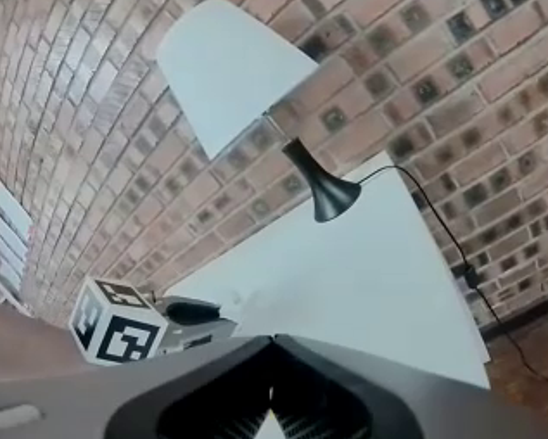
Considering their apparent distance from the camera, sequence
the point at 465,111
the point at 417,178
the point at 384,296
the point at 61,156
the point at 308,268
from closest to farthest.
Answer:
the point at 384,296, the point at 308,268, the point at 465,111, the point at 417,178, the point at 61,156

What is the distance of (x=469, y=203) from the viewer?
1.594ft

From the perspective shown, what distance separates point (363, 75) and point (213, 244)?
0.549 m

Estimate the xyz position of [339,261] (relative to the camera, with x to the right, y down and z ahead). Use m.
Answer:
(0.082, 0.053, 0.318)

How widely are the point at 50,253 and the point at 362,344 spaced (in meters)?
1.374

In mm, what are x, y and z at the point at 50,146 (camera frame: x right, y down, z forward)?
(-713, -230, 665)

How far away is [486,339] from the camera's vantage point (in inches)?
26.92

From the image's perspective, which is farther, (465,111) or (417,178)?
(417,178)

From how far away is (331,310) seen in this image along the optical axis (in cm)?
26.5

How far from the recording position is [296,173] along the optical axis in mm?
547

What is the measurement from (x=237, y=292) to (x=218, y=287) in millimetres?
102

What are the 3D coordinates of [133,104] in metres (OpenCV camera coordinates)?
(-0.330, -0.269, 0.539)

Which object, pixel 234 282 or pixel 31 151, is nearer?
pixel 234 282

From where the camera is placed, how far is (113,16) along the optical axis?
1.418ft

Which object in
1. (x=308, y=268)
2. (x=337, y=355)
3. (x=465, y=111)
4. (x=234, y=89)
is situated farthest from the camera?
(x=465, y=111)

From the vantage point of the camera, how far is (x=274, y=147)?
528mm

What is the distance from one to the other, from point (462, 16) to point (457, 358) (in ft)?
1.688

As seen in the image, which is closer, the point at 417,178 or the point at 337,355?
the point at 337,355

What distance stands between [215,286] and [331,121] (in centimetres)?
42.2

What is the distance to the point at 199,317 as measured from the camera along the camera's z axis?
0.357 m

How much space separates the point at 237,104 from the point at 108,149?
0.526 metres

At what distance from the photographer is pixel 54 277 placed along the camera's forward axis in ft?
3.690

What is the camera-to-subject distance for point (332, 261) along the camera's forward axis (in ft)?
1.080
